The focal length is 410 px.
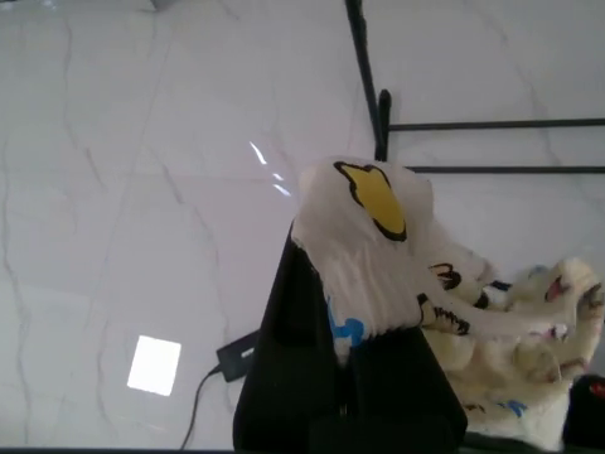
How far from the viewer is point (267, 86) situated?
1445 millimetres

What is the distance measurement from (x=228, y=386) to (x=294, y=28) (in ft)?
4.07

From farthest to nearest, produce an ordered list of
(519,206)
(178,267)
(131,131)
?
(131,131)
(178,267)
(519,206)

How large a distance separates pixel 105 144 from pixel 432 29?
1244mm

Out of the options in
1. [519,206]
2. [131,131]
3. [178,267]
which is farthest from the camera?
[131,131]

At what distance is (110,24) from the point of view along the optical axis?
1.74 meters

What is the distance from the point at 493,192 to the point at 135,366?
1170 millimetres

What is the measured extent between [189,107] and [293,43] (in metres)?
0.44

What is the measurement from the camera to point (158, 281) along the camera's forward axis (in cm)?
130.8

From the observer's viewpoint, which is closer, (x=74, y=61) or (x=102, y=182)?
(x=102, y=182)

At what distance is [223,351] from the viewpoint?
3.717 ft

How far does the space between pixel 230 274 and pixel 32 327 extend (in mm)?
741

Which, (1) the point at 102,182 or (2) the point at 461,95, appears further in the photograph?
(1) the point at 102,182

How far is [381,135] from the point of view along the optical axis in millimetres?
1173

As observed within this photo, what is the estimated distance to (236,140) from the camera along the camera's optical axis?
1.41 m

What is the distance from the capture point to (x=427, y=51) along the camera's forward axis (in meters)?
1.33

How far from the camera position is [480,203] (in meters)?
1.15

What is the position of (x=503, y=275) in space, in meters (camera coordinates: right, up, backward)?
(0.518, -0.126, -1.069)

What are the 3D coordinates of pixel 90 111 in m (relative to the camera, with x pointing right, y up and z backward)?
(-0.858, 0.466, -1.618)

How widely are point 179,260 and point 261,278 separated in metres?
0.29

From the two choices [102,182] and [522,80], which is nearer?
[522,80]

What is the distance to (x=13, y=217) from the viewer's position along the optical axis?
153.9cm

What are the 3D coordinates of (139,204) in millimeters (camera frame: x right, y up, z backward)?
(-573, 77, -1418)
